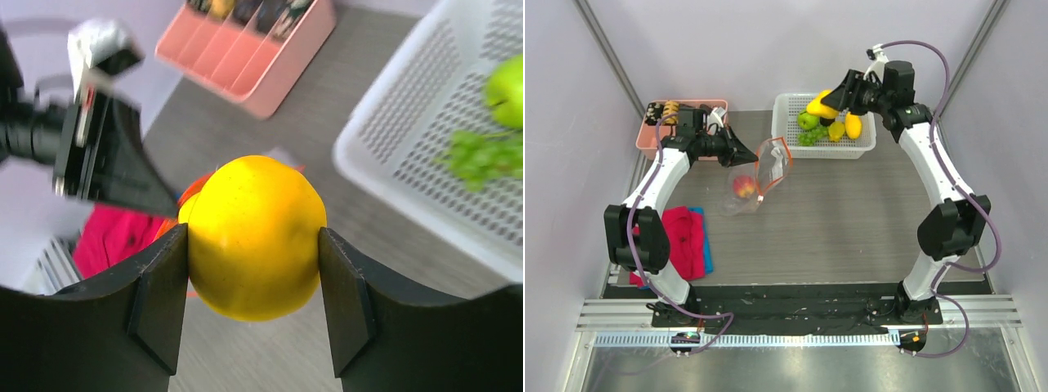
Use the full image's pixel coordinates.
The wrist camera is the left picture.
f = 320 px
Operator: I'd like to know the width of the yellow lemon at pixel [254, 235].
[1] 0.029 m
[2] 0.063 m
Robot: [2] 0.063 m
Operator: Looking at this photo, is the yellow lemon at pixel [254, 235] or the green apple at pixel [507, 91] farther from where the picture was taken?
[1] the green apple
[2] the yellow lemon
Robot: [1] the green apple
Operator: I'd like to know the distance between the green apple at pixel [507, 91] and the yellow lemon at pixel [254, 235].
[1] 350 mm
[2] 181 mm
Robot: [1] 350 mm
